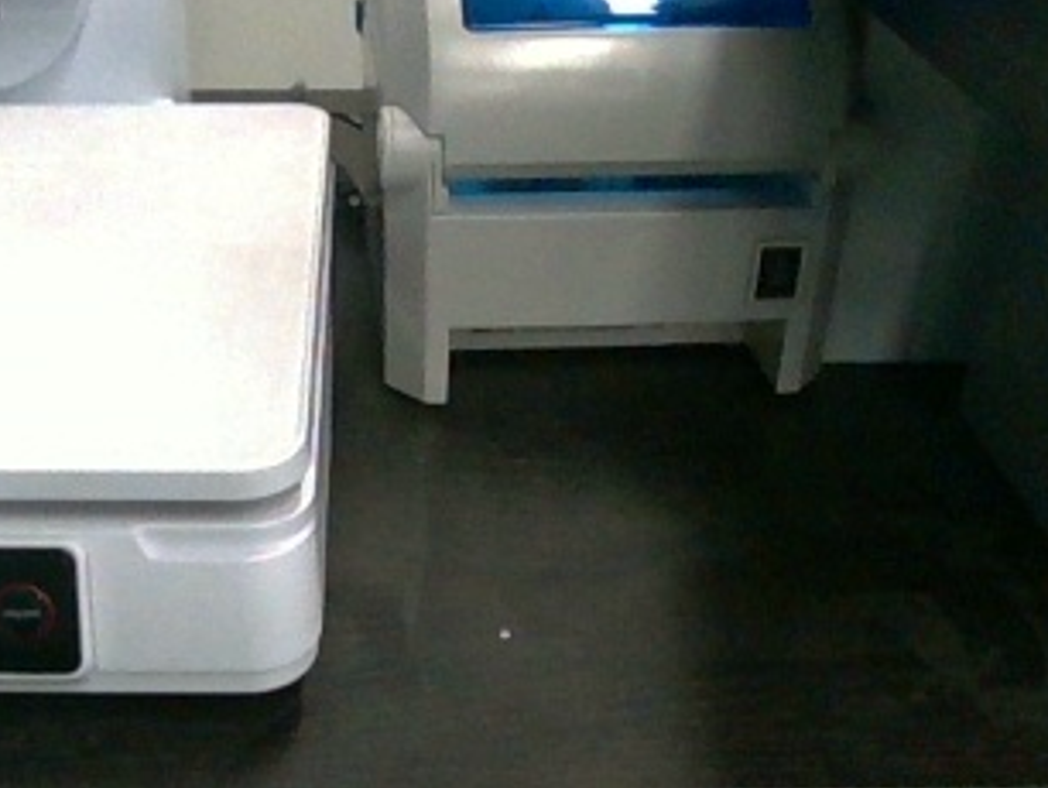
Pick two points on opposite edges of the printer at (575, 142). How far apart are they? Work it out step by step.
Physical size ≈ 16.5 cm
Edge pixels: (378, 148), (837, 135)
Size in pixels = √((837 − 378)² + (148 − 135)²) = 459 px
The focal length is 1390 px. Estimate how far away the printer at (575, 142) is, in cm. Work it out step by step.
Depth = focal length × physical size ÷ size in pixels = 1390 × 16.5 ÷ 459 = 50.0 cm
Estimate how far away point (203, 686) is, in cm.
38.4
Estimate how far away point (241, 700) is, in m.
0.411
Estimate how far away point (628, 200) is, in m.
0.512
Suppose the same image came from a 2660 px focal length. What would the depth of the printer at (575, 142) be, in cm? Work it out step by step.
Depth = focal length × physical size ÷ size in pixels = 2660 × 16.5 ÷ 459 = 95.6 cm
